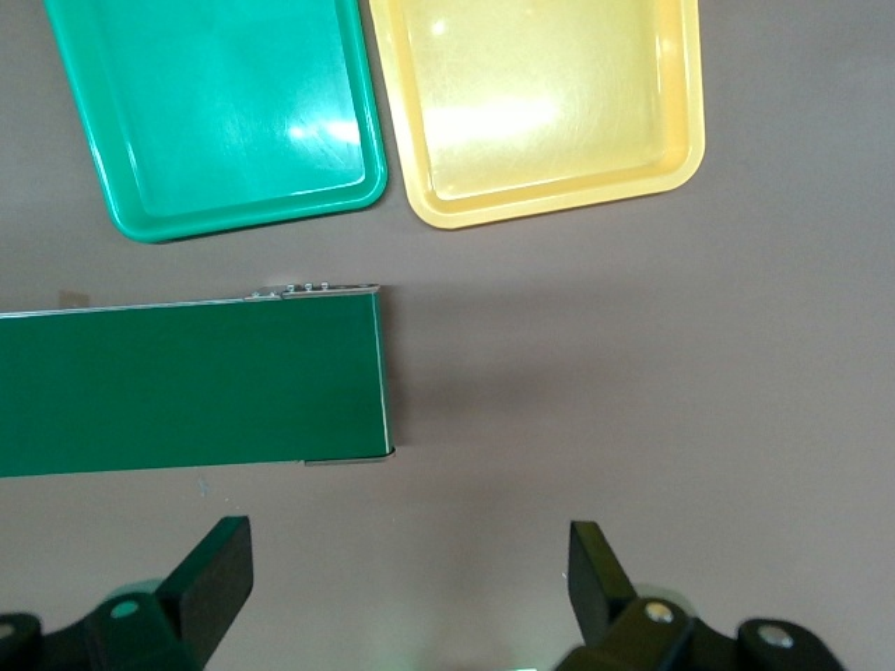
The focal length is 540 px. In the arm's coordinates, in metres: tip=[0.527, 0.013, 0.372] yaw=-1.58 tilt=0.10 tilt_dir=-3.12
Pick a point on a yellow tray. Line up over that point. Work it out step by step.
Yellow tray: pixel (536, 105)
Where the gripper would land: (434, 315)
Gap right in the picture ≈ 0.095 m
Gap up in the picture ≈ 0.193 m
Picture right, in the arm's axes = (cos(yaw), sin(yaw)) = (cos(-1.58), sin(-1.58)) = (-0.009, -1.000)
Picture up, in the arm's axes = (-sin(yaw), cos(yaw)) = (1.000, -0.009)
Move = gap right * picture right + gap up * picture up = 0.095 * (-0.009, -1.000) + 0.193 * (1.000, -0.009) = (0.192, -0.097) m
Goal = tip + move = (0.527, 0.013) + (0.192, -0.097) = (0.719, -0.084) m
Distance to move = sqrt(0.192^2 + (-0.097)^2) = 0.215 m
Lined up before moving (within 0.02 m)? 0.215 >= 0.02, so no
